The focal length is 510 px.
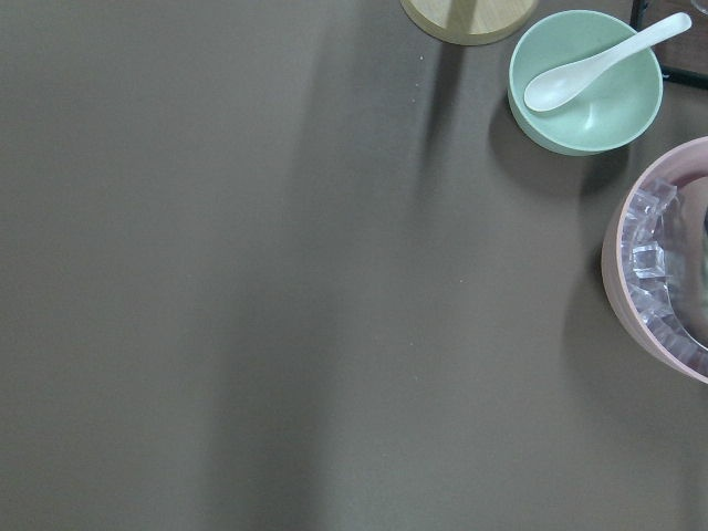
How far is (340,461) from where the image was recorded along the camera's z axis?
45.0cm

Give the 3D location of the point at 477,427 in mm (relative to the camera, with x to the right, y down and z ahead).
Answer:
(108, 145, 454)

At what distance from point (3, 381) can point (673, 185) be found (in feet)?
2.02

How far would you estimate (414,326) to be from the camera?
18.51 inches

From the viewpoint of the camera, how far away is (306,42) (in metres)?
0.52

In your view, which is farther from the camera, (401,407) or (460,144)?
(460,144)

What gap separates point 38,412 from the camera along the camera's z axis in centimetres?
45.9

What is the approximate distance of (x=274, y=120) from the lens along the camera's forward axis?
19.91 inches

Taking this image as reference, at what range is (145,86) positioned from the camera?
1.681 feet

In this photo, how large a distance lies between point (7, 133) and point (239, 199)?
0.24 m

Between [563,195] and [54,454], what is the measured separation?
1.718 ft

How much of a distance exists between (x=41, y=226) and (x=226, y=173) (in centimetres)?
18.2

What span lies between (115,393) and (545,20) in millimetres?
514

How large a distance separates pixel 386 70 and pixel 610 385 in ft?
1.20

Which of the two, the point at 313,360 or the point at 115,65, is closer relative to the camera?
the point at 313,360

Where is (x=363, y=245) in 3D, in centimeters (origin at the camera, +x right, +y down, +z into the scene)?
(0.8, -1.8, 48.3)

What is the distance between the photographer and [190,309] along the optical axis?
47.4cm

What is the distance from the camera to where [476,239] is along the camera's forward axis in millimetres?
484

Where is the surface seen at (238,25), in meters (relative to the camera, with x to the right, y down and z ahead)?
(-0.120, -0.244, 0.524)

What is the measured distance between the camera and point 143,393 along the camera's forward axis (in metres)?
0.46

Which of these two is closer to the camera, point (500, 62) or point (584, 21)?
point (584, 21)
